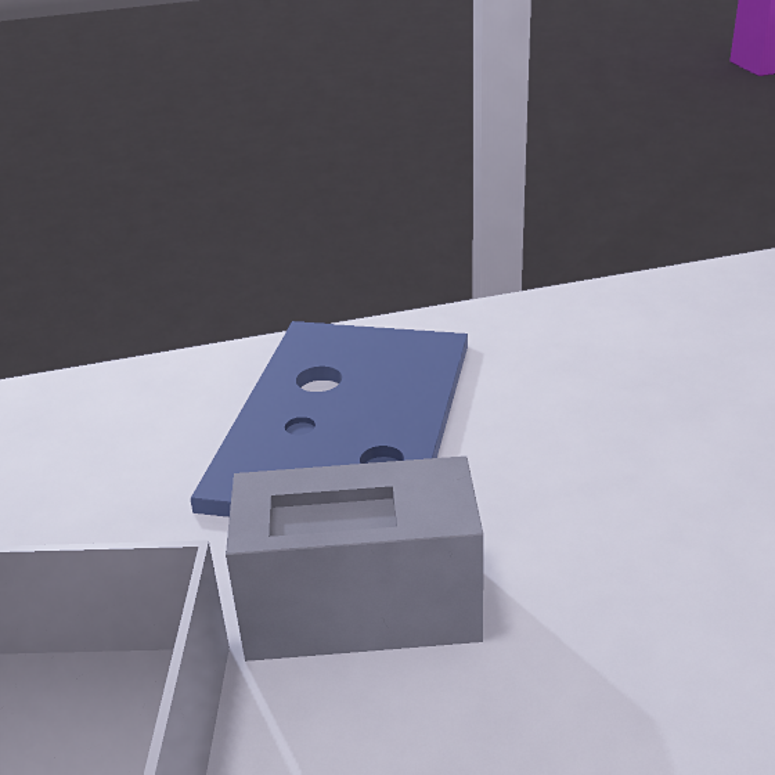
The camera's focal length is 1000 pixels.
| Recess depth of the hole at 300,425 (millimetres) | 4 millimeters |
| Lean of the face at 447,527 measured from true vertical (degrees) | 90 deg |
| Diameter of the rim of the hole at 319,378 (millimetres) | 27 millimeters |
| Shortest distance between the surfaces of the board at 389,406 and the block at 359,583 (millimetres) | 17 millimeters |
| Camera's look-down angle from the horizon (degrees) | 34 deg |
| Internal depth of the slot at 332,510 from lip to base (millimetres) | 7 millimeters |
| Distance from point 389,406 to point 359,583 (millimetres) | 171 millimeters |
